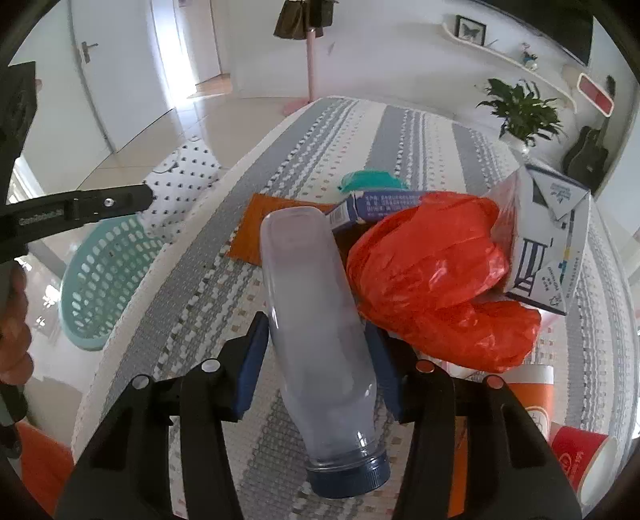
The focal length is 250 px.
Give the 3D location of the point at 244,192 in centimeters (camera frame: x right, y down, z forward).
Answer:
(-8.1, -7.4, 25.3)

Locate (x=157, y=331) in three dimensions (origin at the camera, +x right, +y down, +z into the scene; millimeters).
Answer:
(-132, 58, 163)

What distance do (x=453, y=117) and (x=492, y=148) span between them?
1287 mm

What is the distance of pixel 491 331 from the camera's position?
0.072m

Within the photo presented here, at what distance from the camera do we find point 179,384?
0.223ft

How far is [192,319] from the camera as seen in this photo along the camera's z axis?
171 mm

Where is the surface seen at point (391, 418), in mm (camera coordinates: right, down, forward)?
(45, 100, 129)

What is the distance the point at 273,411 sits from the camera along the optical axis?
0.132 meters

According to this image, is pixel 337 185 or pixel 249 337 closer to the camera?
pixel 249 337

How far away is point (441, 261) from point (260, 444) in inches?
5.66

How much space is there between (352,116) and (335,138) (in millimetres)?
85

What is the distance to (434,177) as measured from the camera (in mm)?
266

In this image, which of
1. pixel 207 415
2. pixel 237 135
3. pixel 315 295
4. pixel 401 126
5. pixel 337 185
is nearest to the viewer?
pixel 207 415

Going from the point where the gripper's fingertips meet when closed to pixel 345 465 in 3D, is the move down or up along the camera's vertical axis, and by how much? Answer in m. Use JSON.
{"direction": "down", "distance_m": 0.055}

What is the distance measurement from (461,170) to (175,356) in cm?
37.7

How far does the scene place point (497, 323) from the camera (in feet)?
0.239

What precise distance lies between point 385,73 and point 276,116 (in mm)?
732

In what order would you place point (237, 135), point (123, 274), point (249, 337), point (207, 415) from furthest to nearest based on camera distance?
point (237, 135)
point (123, 274)
point (249, 337)
point (207, 415)

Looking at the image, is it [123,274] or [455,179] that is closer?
[455,179]

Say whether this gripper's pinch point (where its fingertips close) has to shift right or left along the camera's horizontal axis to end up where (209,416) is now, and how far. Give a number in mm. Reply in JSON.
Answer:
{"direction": "left", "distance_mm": 32}

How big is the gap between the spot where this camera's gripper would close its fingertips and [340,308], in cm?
2.3

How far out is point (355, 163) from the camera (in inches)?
10.93

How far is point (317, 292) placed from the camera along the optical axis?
118 mm

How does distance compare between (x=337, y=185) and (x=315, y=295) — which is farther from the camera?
(x=337, y=185)

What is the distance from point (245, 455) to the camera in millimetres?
113

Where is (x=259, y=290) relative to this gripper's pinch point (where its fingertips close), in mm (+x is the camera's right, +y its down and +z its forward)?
(-47, -14, 55)

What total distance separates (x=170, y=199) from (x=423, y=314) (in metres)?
0.185
